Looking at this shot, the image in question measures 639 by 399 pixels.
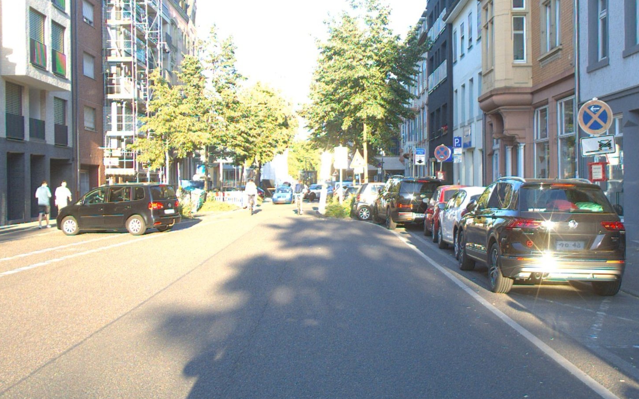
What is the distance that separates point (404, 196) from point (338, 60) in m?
14.1

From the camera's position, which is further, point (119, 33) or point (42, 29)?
point (119, 33)

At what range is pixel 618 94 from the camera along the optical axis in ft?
55.8

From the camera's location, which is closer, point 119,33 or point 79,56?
point 79,56

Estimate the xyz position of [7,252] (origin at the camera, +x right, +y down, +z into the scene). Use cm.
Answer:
(-829, 133, 1918)

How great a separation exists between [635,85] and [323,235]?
32.0 feet

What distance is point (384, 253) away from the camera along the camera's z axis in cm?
1648

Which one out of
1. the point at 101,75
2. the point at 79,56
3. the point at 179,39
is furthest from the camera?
the point at 179,39

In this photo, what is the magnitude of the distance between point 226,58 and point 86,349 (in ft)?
127

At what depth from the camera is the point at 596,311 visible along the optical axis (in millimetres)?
9078

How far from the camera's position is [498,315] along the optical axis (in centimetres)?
869

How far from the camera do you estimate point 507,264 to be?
9998 millimetres

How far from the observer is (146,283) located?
454 inches

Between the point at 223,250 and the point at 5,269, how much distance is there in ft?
15.7

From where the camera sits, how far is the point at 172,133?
33.3 meters

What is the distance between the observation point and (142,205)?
76.4 feet

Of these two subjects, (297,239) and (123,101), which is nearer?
(297,239)

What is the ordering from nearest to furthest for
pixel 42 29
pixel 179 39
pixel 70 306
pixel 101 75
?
pixel 70 306
pixel 42 29
pixel 101 75
pixel 179 39

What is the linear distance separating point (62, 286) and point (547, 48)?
17231mm

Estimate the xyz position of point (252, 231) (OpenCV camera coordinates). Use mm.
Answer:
(-2227, 1014, 23807)

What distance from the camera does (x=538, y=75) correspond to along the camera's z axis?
23.5 metres

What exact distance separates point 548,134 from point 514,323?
16.1 metres

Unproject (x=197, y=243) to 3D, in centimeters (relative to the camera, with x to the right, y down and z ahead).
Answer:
(-340, 116, 2001)
